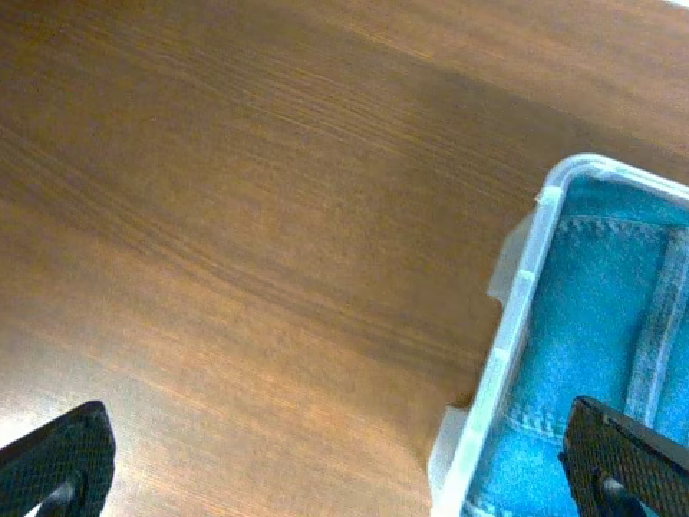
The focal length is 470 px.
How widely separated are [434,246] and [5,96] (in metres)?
0.44

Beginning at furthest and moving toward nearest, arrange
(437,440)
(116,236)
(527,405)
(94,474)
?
(116,236) > (437,440) > (527,405) > (94,474)

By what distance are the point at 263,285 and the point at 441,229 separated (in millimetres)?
169

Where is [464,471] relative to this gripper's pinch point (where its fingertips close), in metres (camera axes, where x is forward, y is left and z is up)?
(0.175, -0.071, -0.090)

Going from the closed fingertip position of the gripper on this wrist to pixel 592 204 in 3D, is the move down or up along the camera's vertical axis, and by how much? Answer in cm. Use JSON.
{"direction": "up", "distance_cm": 6.7}

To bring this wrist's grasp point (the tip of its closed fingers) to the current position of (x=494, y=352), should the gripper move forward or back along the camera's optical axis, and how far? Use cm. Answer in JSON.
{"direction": "forward", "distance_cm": 18.6}

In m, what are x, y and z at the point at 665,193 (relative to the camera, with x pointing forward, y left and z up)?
(0.286, -0.199, 0.040)

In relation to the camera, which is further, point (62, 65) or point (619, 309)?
point (62, 65)

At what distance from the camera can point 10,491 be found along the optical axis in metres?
0.07

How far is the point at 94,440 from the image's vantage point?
88 mm

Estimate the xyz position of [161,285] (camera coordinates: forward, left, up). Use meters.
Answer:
(0.422, 0.166, -0.024)

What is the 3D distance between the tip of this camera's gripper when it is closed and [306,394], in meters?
0.33

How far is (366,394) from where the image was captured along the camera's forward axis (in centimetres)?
40.6

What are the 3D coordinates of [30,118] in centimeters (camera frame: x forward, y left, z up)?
(44.8, 30.5, 13.6)

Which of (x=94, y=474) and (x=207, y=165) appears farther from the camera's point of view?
(x=207, y=165)

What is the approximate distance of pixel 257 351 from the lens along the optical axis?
413mm

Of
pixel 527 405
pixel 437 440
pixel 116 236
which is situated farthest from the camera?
pixel 116 236

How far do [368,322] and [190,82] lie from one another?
11.29 inches

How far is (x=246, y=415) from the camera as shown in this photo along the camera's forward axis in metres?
0.41

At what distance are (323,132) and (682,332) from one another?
0.32 metres

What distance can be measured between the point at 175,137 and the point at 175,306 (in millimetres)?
161

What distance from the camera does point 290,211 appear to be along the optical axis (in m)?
0.43

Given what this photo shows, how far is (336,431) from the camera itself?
1.319ft

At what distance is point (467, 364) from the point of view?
40.9 cm

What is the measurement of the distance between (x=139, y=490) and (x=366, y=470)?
0.644 ft

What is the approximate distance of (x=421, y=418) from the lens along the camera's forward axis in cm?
40.2

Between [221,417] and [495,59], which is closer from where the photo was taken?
[221,417]
